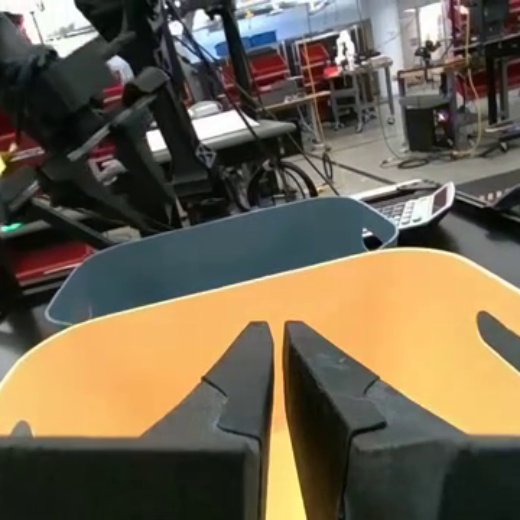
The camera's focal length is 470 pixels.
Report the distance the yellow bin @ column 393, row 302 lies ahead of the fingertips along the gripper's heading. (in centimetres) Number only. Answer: 18.8
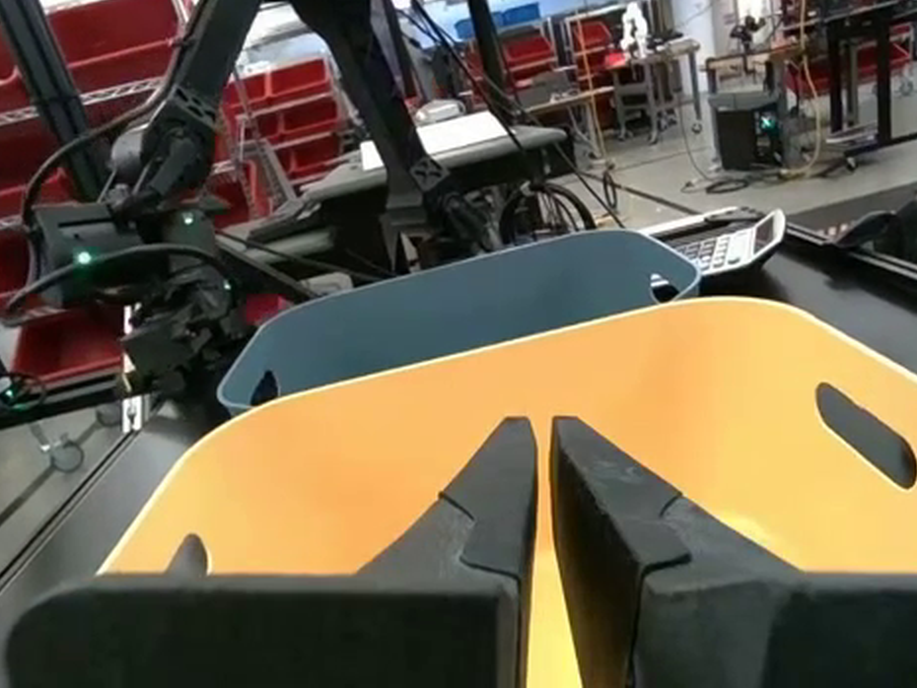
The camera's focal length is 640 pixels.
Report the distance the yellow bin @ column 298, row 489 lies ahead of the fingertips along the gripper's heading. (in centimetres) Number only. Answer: 16.4
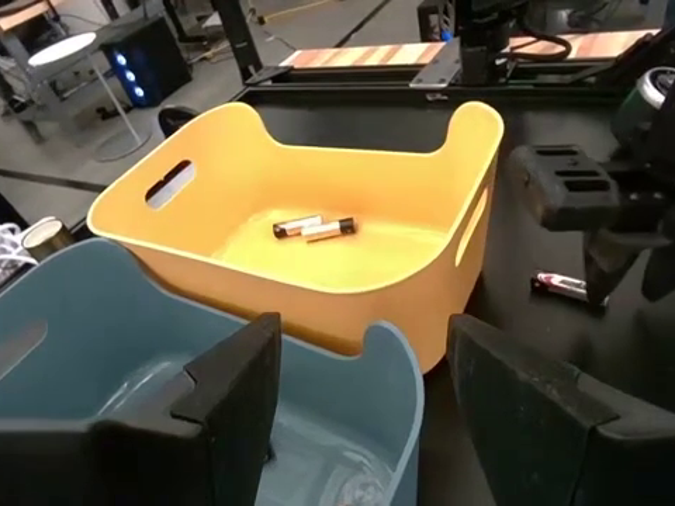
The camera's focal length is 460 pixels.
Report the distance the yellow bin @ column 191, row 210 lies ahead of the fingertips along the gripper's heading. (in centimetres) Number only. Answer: 29.5
